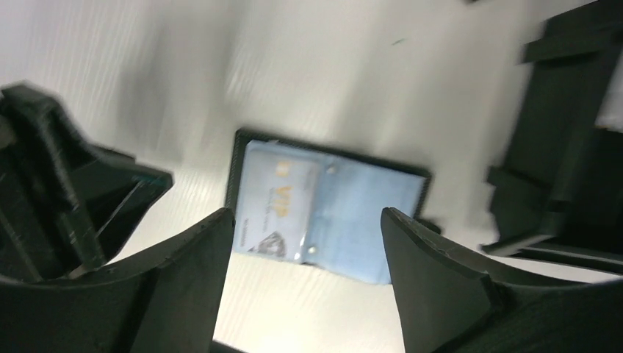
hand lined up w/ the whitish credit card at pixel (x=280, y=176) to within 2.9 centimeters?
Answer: no
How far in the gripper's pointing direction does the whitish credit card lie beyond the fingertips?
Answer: about 7.5 centimeters
